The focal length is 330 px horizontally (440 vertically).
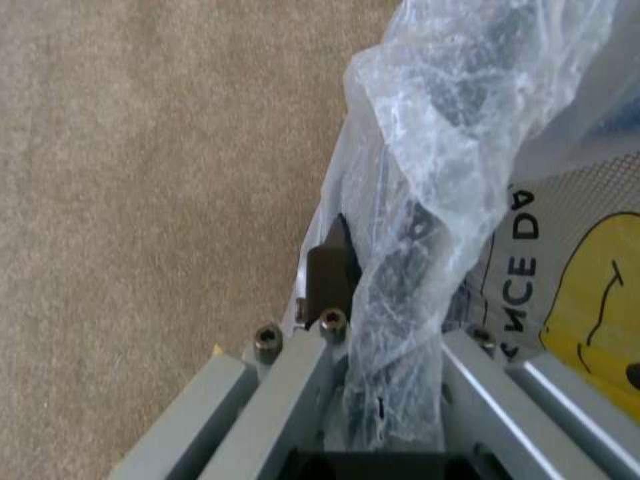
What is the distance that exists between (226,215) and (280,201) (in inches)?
2.63

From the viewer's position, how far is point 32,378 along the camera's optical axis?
0.36 m

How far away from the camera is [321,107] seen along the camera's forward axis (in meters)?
0.42

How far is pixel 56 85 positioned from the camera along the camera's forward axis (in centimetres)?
43.2

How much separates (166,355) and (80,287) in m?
0.12

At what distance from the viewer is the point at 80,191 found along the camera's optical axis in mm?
401

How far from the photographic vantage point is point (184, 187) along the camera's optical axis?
0.40m

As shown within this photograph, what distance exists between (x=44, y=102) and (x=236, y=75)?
257 mm

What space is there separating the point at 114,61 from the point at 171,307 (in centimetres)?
27.3

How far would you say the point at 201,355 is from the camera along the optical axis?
1.187ft

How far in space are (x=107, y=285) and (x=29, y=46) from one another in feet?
0.96

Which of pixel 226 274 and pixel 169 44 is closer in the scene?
pixel 226 274

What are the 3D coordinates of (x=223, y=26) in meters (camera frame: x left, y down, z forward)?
(0.134, -0.226, 0.450)

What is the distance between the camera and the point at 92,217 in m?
0.40

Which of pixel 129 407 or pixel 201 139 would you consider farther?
pixel 201 139

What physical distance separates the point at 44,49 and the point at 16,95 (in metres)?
0.06

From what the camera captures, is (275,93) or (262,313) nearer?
(262,313)

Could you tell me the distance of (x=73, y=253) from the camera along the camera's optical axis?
0.39 metres

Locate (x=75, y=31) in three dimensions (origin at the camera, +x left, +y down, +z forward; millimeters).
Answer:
(341, -222, 449)

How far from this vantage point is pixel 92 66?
43.7 centimetres

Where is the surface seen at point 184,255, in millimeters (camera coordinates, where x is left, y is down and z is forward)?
(160, 11, 385)
